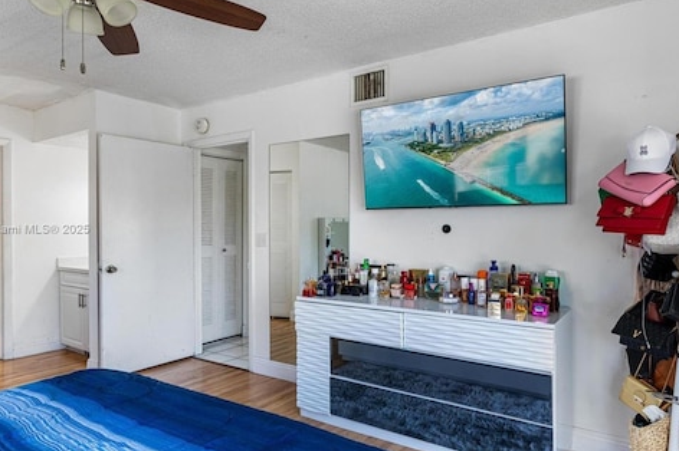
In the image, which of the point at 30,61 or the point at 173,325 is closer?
the point at 30,61

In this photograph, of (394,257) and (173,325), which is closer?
(394,257)

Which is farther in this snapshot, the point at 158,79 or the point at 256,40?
the point at 158,79

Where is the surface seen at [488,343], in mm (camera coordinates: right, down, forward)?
(746, 592, 2190)

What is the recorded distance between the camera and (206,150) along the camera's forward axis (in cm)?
450

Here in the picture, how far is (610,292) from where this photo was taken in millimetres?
2254

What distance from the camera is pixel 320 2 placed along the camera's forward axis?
91.3 inches

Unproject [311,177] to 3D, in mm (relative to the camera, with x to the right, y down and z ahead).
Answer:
(-226, -402, 3770)

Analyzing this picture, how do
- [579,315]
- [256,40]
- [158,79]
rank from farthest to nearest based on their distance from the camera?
[158,79]
[256,40]
[579,315]

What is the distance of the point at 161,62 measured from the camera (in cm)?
319

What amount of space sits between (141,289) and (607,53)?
381 centimetres

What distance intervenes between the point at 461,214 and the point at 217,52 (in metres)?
1.90

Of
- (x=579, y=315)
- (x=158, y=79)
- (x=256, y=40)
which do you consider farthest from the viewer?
(x=158, y=79)

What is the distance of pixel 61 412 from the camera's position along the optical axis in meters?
1.57

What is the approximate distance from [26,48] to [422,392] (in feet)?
10.6

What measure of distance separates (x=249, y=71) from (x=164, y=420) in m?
2.57

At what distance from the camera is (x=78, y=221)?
4887 mm

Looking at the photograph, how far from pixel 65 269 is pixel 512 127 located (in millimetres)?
4366

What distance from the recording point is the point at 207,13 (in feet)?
6.17

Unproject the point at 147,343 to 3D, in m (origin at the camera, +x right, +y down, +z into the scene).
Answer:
(-1.65, 1.03, 3.97)

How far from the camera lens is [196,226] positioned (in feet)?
14.4

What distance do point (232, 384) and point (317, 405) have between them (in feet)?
3.33

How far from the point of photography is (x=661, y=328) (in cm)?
179
